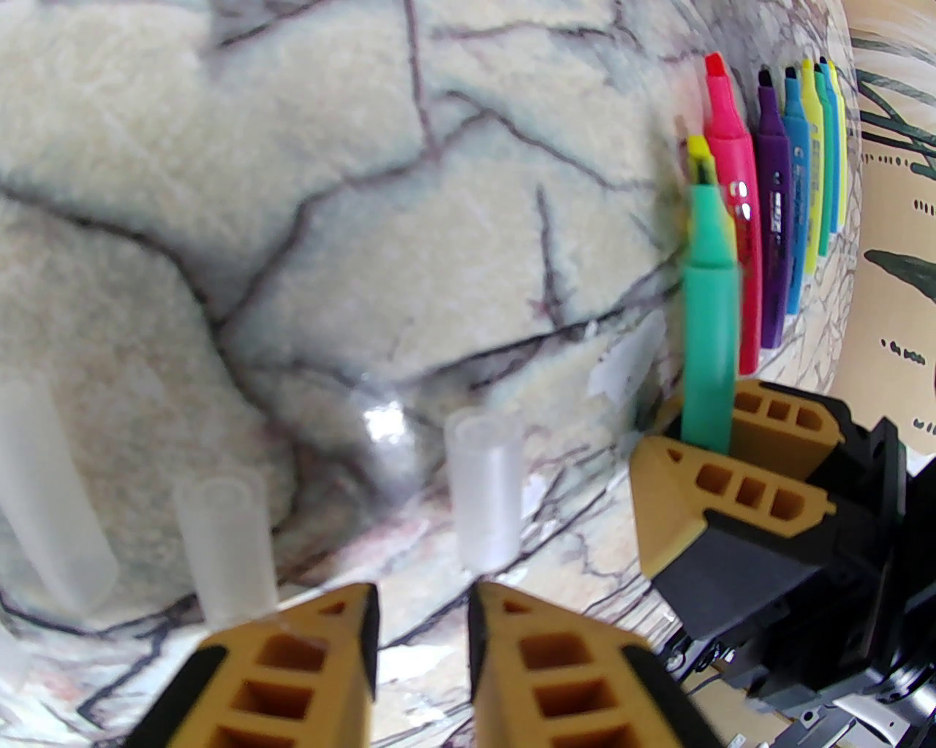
Question: To correct an aim that landed on the pen cap located at <222, 515> when the pale translucent tube cap located at <482, 440> was the target, which way in the image should it move, right or left?
Answer: right

Question: Hauling the pen cap located at <222, 515> over to the pale translucent tube cap located at <482, 440>, which side of the pen cap located at <222, 515> is the leading side, right or left?
Answer: right

